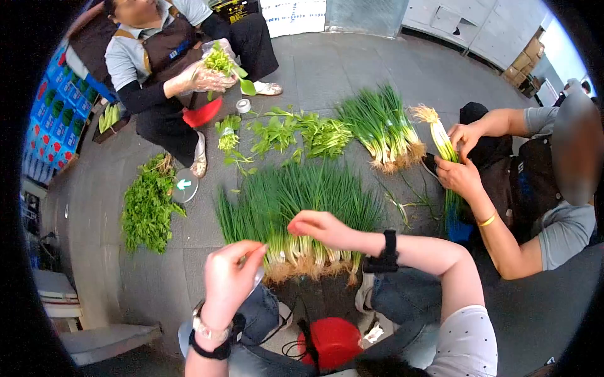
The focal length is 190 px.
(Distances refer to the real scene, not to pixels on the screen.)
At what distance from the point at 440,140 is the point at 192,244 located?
0.986 meters

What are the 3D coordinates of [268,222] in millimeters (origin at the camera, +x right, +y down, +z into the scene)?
(-168, 104, 663)

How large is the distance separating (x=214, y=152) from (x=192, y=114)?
0.272 m

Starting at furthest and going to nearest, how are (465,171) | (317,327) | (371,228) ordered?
(371,228)
(317,327)
(465,171)

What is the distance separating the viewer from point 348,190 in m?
0.779

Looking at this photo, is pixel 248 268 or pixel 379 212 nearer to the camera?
pixel 248 268

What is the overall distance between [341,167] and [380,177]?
0.183 metres

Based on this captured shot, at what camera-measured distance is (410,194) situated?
2.668 ft

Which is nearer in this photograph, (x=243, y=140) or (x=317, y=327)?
(x=317, y=327)

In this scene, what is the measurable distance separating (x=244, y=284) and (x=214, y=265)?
44 millimetres

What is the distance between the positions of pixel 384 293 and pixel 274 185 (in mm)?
526

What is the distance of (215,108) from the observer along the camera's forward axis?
905mm

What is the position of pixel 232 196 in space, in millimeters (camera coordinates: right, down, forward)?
(-353, 15, 763)

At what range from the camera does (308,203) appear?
0.663 metres

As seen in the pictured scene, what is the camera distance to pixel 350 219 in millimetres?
743

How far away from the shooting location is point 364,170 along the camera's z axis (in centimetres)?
82.4

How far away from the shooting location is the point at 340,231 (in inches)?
12.61

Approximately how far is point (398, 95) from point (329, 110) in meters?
0.415

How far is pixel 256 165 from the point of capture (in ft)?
2.676

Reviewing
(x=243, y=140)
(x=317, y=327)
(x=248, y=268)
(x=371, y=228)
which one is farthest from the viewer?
(x=243, y=140)

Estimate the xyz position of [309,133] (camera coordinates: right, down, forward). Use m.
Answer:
(-0.030, -0.254, 0.805)

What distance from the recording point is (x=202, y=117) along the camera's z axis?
0.854 metres
